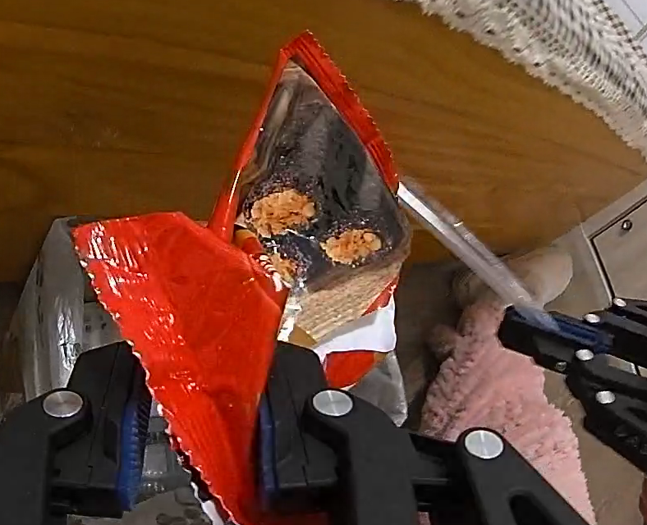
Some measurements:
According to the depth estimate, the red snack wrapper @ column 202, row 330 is 8 cm from the camera.
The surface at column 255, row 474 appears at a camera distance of 8 cm.
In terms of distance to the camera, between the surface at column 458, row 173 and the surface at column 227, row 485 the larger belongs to the surface at column 458, row 173.
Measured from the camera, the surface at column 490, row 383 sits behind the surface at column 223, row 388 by 47 cm.
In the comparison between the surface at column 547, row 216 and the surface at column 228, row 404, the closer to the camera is the surface at column 228, row 404.
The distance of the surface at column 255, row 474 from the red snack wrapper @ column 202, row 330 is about 3 cm.
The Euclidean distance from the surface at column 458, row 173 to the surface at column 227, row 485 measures 39 cm.
